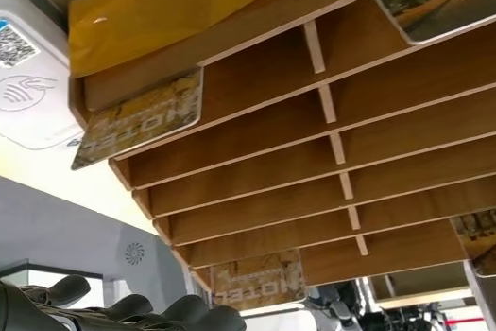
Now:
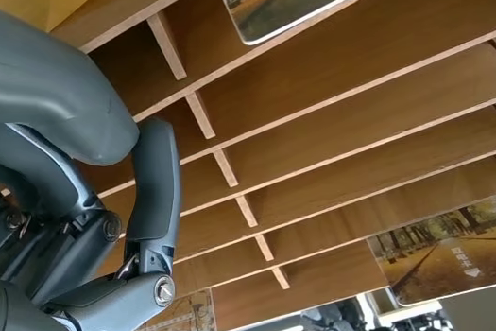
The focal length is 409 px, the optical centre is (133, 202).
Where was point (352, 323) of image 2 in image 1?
[349, 305]
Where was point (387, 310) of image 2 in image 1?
[384, 297]
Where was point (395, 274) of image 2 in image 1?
[475, 250]
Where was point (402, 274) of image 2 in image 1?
[482, 250]
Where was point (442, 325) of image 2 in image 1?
[432, 318]
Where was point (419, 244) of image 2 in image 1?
out of view
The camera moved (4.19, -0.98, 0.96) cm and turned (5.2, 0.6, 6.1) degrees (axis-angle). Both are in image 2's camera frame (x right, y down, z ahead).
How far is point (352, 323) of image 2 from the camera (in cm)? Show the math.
Same point in image 1: (349, 305)
Lens distortion: small
Without the rotation = (349, 305) rotated by (-5.2, -0.6, -6.1) degrees = (361, 321)
Shift in x = 361 - 352 = 9 px, too small to triangulate
Depth ≈ 179.5 cm
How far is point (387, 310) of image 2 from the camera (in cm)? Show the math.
Same point in image 1: (384, 297)
Lens distortion: small
Without the rotation = (384, 297) rotated by (-5.2, -0.6, -6.1) degrees = (394, 308)
Shift in x = 394 - 387 = 7 px, too small to triangulate
Depth ≈ 223.5 cm
